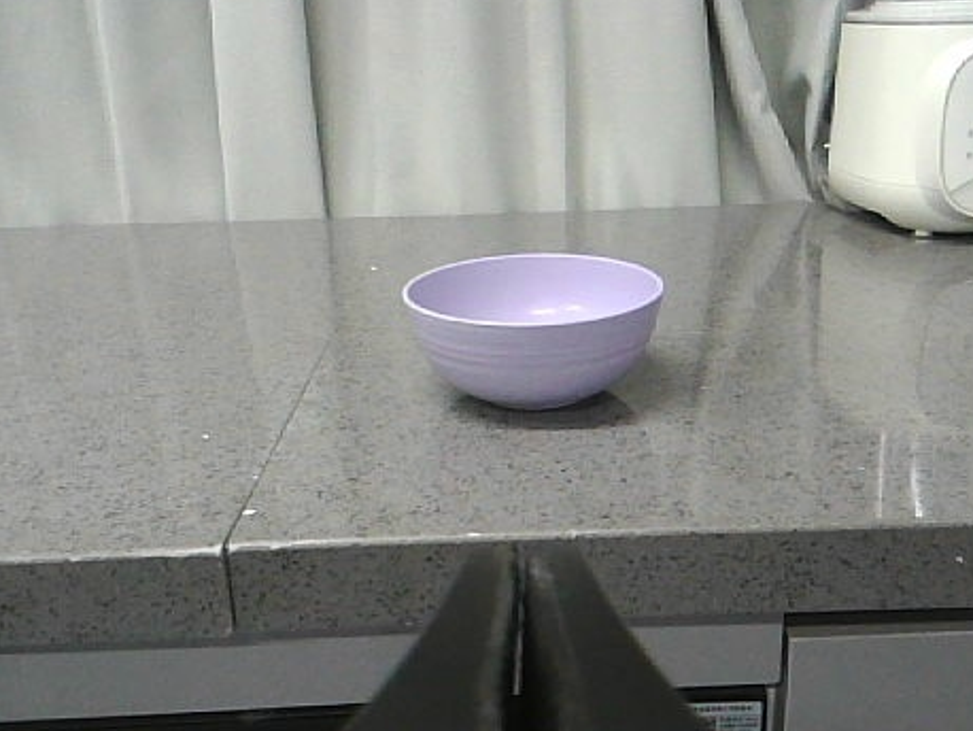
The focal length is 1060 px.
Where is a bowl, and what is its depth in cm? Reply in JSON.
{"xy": [521, 330], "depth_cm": 48.1}
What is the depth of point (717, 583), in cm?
42.5
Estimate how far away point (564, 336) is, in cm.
48.5
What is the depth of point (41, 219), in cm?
102.4
